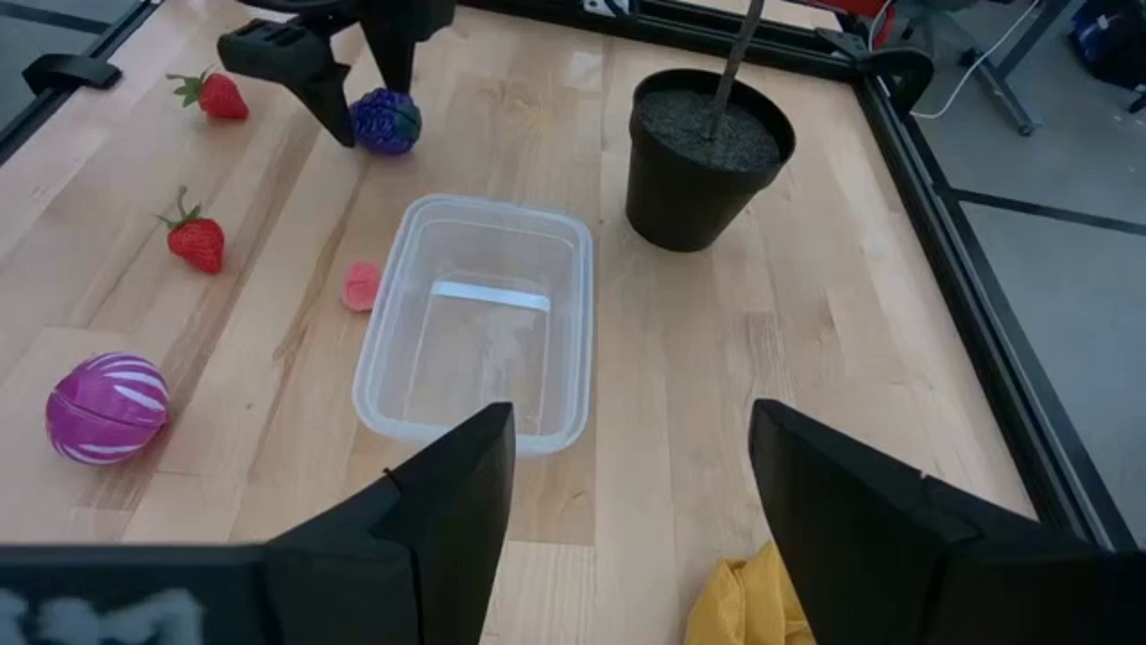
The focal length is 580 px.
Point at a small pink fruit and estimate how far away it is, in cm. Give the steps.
Position in the image: (364, 275)
Endpoints: (361, 262), (361, 310)
Size in the image = 310 - 262 = 48 px
Real size: about 3.2 cm
Distance from the camera = focal length * real size / size in the image = 580 * 3.2 / 48 = 38.7 cm
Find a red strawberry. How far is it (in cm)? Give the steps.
Position in the image: (197, 233)
Endpoints: (174, 251), (211, 220)
Size in the image = sqrt((211 - 174)^2 + (251 - 220)^2) = 48 px
Real size: about 2.9 cm
Distance from the camera = focal length * real size / size in the image = 580 * 2.9 / 48 = 35.0 cm
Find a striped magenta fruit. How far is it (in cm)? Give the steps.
Position in the image: (110, 396)
Endpoints: (107, 353), (107, 463)
Size in the image = 463 - 353 = 110 px
Real size: about 5.3 cm
Distance from the camera = focal length * real size / size in the image = 580 * 5.3 / 110 = 27.9 cm
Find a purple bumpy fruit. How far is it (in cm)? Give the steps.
Position in the image: (387, 115)
Endpoints: (385, 90), (385, 153)
Size in the image = 153 - 90 = 63 px
Real size: about 4.6 cm
Distance from the camera = focal length * real size / size in the image = 580 * 4.6 / 63 = 42.3 cm
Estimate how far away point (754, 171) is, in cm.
38.1
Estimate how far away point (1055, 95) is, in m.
2.899
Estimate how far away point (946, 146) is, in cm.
242.8
